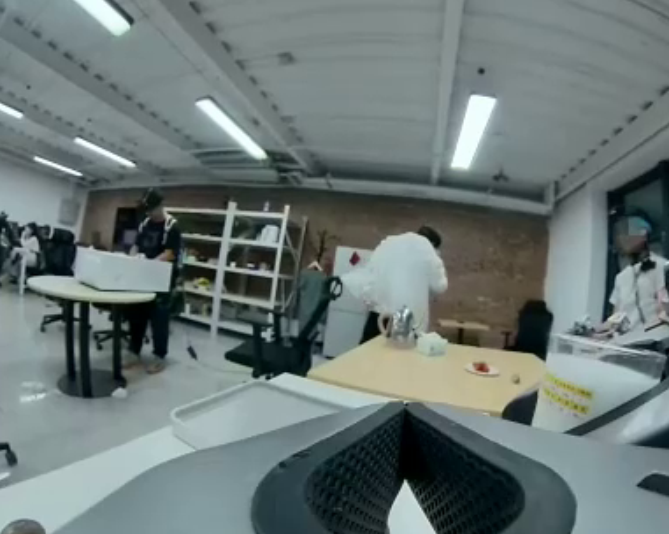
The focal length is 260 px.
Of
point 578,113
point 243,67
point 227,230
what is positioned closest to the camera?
point 578,113

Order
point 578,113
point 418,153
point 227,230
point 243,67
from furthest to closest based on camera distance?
point 227,230 > point 418,153 > point 243,67 > point 578,113

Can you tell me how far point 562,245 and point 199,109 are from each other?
508.6cm

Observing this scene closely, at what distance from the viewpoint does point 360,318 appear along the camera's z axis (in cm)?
338.8

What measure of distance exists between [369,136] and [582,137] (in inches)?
95.81

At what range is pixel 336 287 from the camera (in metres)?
2.056

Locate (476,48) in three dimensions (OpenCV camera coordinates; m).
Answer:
(0.930, -1.616, 1.421)

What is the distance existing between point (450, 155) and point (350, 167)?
5.307 ft

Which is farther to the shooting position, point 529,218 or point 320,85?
point 529,218

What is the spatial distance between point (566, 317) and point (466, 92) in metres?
2.874

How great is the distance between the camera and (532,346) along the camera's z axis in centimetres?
286.6

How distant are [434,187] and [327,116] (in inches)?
66.79

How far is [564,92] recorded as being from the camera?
142.0 cm

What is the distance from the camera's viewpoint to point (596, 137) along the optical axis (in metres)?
1.697

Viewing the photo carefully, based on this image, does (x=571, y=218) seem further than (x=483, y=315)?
No

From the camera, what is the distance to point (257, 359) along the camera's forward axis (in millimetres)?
1767

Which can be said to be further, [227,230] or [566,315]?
[227,230]

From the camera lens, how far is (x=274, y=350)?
2.038 metres

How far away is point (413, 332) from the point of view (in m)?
1.343

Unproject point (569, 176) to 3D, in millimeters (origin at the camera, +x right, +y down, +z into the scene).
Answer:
(2924, -1213, 2459)

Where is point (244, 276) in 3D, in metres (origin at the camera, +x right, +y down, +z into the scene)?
(-1.445, 0.151, 4.349)

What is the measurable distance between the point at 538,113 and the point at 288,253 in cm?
373.1

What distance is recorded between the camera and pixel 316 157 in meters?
3.987
